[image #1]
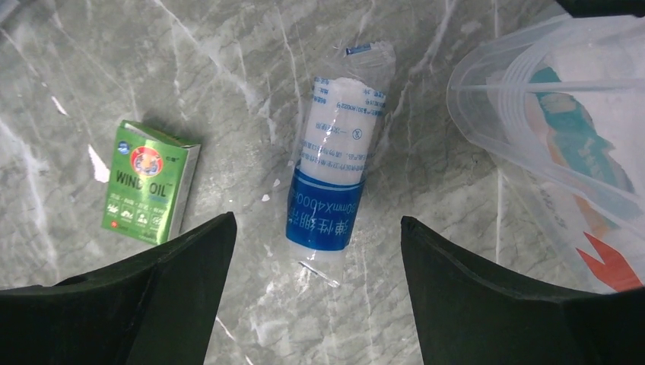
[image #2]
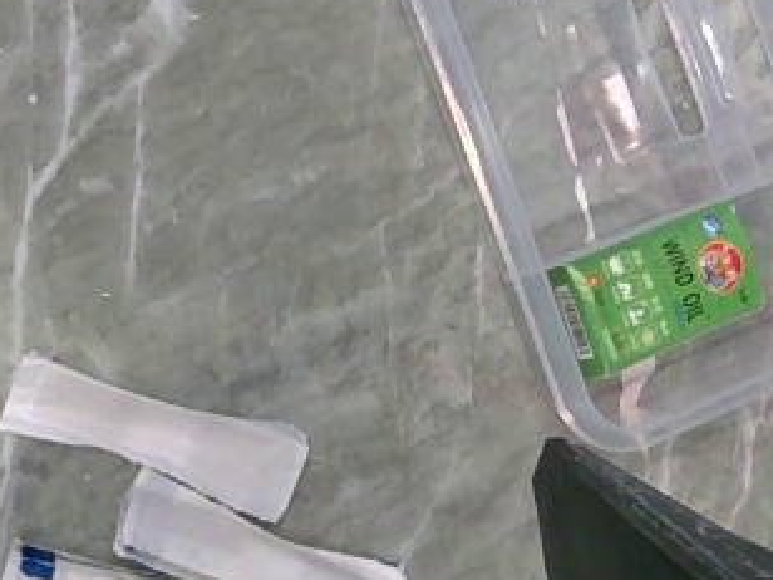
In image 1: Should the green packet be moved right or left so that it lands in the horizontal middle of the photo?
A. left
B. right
B
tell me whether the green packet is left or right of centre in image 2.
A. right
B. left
A
